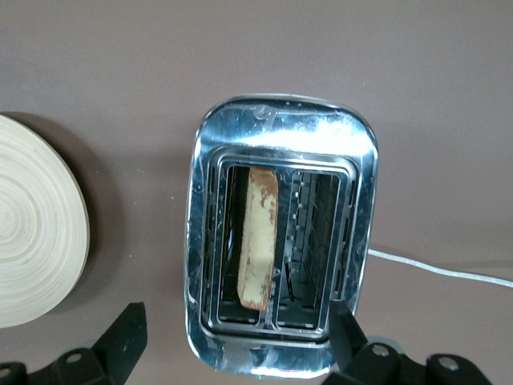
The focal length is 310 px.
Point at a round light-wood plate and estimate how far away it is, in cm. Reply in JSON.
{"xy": [43, 212], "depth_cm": 42.4}
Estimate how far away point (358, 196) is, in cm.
24.9
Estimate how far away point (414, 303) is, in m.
0.455
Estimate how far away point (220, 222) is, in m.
0.256
